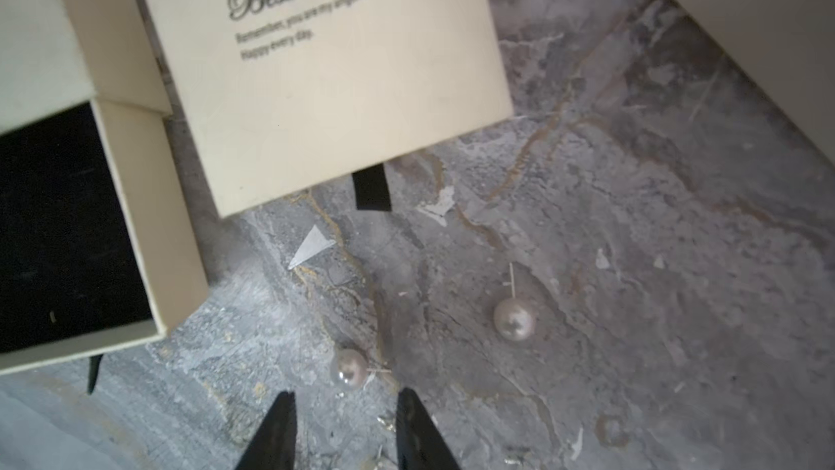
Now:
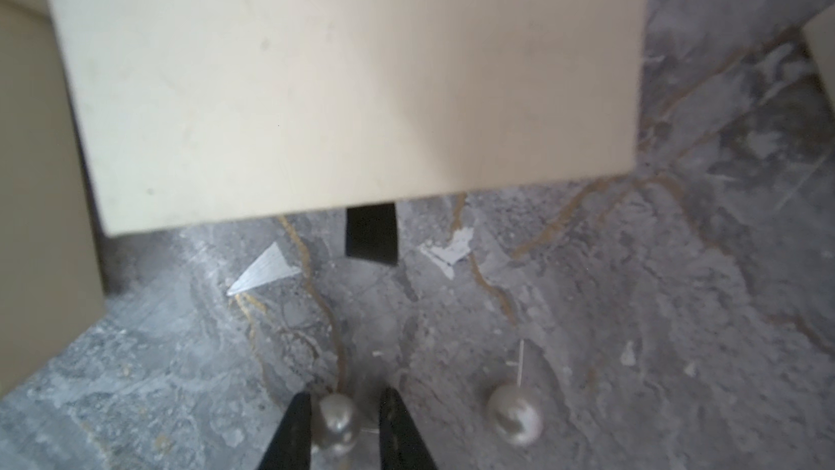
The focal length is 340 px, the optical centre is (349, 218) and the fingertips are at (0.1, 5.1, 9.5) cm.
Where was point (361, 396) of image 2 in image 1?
[397, 329]
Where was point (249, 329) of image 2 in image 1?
[307, 292]
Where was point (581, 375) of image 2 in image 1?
[566, 283]
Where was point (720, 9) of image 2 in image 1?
out of view
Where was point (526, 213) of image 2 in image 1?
[489, 166]
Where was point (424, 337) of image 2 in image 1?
[434, 275]
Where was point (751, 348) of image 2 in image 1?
[707, 235]
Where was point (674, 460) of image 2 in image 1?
[669, 344]
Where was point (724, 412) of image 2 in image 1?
[701, 294]
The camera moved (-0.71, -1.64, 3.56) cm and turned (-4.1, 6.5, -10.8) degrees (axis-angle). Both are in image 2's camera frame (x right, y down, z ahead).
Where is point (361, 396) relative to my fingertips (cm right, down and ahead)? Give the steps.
Match in image 1: (397, 329)
Lens distortion: small
With the camera's turn undone = (397, 329) rotated by (4.1, -6.5, 10.8) degrees = (339, 305)
Disparity in y = 305 − 396 = -91 px
Pixels from centre = 305 − 218 = 87 px
Depth = (focal length × move down − pixels from centre × move ahead) ÷ disparity = (340 × (-1.64) − 87 × 3.56) ÷ (-91) = (-557.6 − 309.72) ÷ (-91) = -867.32 ÷ (-91) = 9.5 cm
Right of the camera ≈ 0.3 cm
Down from the camera ≈ 4.7 cm
From the fingertips = (right, down, depth) − fingertips = (0.3, 4.7, 9.5) − (0.1, 5.1, 9.5) = (0.2, -0.4, 0.0) cm
Would closing now pinch that exact spot? yes
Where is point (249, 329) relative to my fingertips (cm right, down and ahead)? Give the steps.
Match in image 1: (307, 292)
Lens distortion: small
With the camera's turn undone = (307, 292) rotated by (4.1, -6.5, 10.8) degrees = (257, 255)
Disparity in y = 255 − 329 = -74 px
Pixels from centre = 255 − 218 = 37 px
Depth = (focal length × move down − pixels from centre × move ahead) ÷ disparity = (340 × (-1.64) − 37 × 3.56) ÷ (-74) = (-557.6 − 131.72) ÷ (-74) = -689.32 ÷ (-74) = 9.3 cm
Right of the camera ≈ -2.7 cm
Down from the camera ≈ 2.8 cm
From the fingertips = (right, down, depth) − fingertips = (-2.7, 2.8, 9.3) − (0.1, 5.1, 9.5) = (-2.8, -2.3, -0.2) cm
Would closing now pinch that exact spot? no
